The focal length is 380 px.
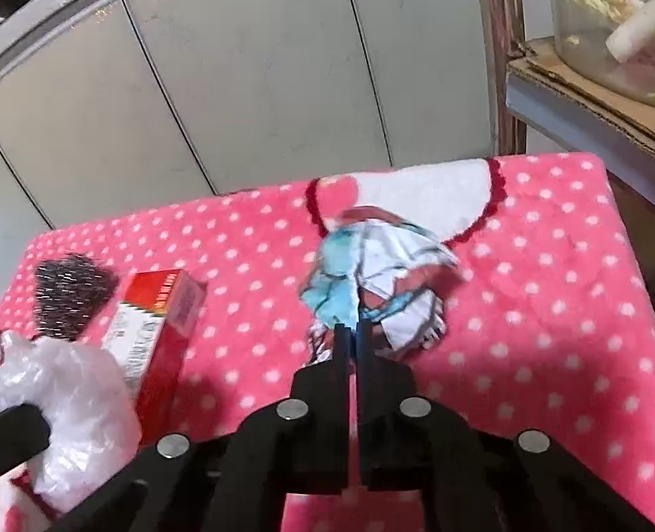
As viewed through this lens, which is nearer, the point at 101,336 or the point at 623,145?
the point at 623,145

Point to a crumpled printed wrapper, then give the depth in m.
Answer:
(386,279), 0.141 m

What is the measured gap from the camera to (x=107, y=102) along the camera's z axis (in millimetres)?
594

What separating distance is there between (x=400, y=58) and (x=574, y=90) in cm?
57.7

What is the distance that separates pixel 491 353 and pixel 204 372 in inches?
5.41

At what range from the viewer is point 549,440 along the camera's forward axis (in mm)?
64

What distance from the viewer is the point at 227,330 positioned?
198 mm

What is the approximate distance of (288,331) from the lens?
0.615ft

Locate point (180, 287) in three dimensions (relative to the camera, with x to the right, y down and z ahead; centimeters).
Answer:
(-8.1, 1.3, 20.0)

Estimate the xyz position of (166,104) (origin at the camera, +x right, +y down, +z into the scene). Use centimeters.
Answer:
(-31.2, -29.9, 63.7)

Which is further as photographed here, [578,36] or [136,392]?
[578,36]

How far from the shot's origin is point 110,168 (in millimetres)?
681

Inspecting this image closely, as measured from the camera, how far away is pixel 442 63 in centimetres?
72.6

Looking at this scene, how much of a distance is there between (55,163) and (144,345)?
0.703 m

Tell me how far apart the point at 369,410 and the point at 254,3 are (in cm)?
70.0

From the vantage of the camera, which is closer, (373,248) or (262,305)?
(373,248)

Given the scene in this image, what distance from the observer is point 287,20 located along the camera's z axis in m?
0.593

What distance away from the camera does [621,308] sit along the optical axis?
0.429 feet
